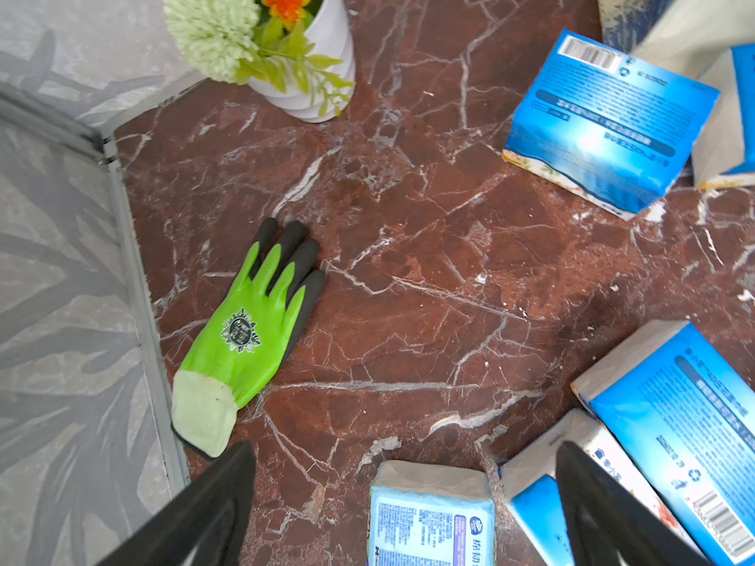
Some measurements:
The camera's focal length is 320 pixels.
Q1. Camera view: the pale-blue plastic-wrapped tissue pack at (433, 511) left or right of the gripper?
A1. right

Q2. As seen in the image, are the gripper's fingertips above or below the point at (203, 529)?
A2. above

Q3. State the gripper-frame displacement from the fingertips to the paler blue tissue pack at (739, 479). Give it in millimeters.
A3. right by 217, down by 117, forward by 69

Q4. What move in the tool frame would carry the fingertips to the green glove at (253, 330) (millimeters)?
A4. left by 164, down by 112, forward by 217

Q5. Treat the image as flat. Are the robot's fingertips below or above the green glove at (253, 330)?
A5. below

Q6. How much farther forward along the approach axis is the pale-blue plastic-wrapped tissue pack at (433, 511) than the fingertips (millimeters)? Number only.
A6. 85

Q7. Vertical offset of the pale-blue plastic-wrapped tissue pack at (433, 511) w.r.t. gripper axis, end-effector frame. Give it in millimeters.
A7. down by 178

